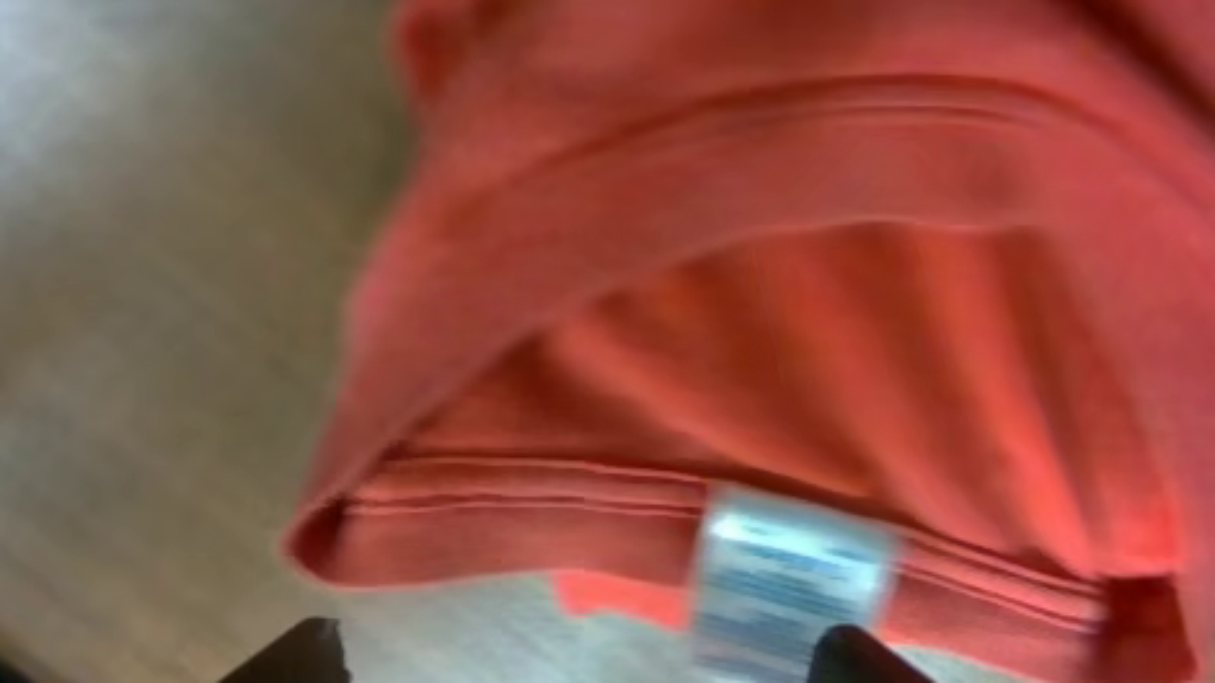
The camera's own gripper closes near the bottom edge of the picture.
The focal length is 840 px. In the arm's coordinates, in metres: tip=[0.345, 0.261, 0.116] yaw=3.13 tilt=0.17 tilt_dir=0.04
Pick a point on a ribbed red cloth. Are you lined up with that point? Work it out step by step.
Ribbed red cloth: pixel (851, 244)
Spot straight below the gripper: (649, 366)
Offset right in the picture ~ 0.036 m
Offset up in the picture ~ 0.025 m
Picture right, in the arm's axes = (cos(yaw), sin(yaw)) = (cos(3.13), sin(3.13)) = (-1.000, 0.012)
Picture up, in the arm's axes = (-sin(yaw), cos(yaw)) = (-0.012, -1.000)
Move = offset right * picture right + offset up * picture up = 0.036 * (-1.000, 0.012) + 0.025 * (-0.012, -1.000) = (-0.036, -0.025) m
Target = tip + move = (0.345, 0.261) + (-0.036, -0.025) = (0.309, 0.236) m
Distance to move = sqrt((-0.036)**2 + (-0.025)**2) = 0.044 m
Lined up (within 0.02 m)? 0.044 >= 0.02, so no
